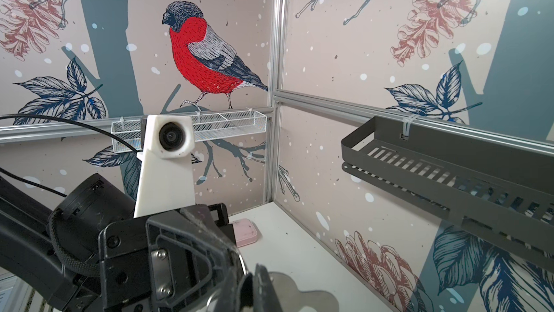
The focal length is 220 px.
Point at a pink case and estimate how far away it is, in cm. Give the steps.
Location: (245, 231)
Edge pixels: (240, 219), (248, 244)
Size in the image = sqrt((248 - 240)^2 + (244 - 219)^2) = 26 px
Physical size: about 8.6 cm
Depth = focal length * physical size / size in the image = 220 * 8.6 / 26 = 72.8 cm
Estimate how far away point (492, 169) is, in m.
0.346
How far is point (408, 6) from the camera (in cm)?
45.0
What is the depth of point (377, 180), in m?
0.412
